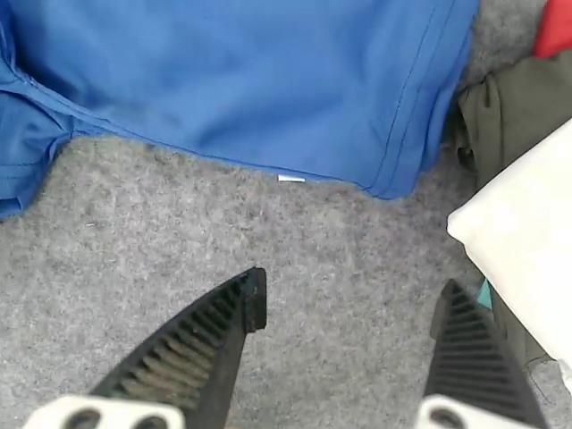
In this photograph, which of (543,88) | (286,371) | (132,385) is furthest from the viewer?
(286,371)

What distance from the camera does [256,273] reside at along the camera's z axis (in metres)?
0.128

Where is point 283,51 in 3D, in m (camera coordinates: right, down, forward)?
(-0.005, -0.082, 0.202)

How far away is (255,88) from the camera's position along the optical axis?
204mm

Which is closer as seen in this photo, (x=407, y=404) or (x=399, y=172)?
(x=399, y=172)

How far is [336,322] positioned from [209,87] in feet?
0.500

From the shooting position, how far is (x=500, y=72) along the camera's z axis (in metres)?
0.190

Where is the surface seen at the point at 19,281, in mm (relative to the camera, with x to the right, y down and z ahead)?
(-156, 38, 229)

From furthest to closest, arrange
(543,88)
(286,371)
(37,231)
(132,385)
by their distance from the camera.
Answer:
(286,371) → (37,231) → (543,88) → (132,385)

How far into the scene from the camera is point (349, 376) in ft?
0.833

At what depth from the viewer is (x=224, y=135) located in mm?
203

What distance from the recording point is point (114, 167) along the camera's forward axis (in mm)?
219

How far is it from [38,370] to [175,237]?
0.385 ft

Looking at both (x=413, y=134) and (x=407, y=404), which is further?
(x=407, y=404)

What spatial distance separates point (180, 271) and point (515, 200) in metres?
0.175

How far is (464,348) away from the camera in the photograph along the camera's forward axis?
0.096 meters

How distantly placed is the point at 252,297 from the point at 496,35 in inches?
7.76

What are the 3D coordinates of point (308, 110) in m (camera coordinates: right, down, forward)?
(0.007, -0.054, 0.207)

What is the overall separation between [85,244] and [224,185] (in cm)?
8.5

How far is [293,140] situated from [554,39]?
0.138m

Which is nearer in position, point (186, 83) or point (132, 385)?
point (132, 385)

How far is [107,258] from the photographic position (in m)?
0.229

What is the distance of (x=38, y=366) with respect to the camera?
0.240 meters
